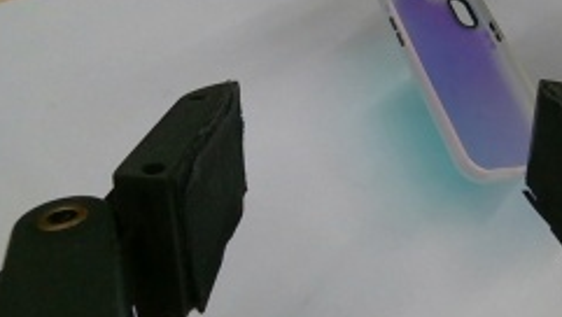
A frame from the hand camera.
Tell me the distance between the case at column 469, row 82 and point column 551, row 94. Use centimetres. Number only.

20.8

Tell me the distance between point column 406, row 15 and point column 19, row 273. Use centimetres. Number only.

27.7

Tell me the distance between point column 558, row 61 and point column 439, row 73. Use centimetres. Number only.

19.7

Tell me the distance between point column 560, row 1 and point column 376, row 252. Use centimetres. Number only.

37.4

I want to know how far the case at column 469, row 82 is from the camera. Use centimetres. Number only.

28.7

